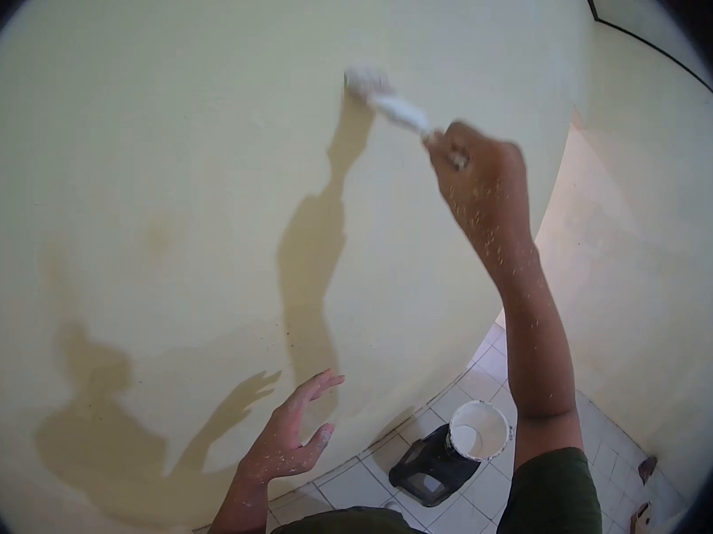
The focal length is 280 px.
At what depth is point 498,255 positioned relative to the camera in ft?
0.648

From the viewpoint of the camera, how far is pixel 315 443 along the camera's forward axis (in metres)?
0.273

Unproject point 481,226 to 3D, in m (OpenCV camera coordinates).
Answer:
(0.097, -0.032, 0.196)

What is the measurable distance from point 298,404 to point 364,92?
1.160 ft

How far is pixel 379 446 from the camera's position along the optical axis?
135.7cm

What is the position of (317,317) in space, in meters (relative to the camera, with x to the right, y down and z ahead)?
(-0.062, 0.080, 0.428)

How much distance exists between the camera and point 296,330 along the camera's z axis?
41.2 centimetres

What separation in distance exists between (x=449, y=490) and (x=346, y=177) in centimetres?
141.7

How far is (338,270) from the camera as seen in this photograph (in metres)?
0.409

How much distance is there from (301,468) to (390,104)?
40.2 cm

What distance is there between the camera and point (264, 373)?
1.402 ft

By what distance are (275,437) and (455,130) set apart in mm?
362

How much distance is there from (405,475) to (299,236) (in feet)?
4.438

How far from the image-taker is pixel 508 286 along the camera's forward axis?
0.204 m

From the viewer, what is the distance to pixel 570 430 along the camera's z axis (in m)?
0.205

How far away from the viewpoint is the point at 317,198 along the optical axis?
31.2cm

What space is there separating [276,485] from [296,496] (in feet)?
0.543

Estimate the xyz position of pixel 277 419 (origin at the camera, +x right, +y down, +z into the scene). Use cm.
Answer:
(-9.1, 18.0, 27.7)
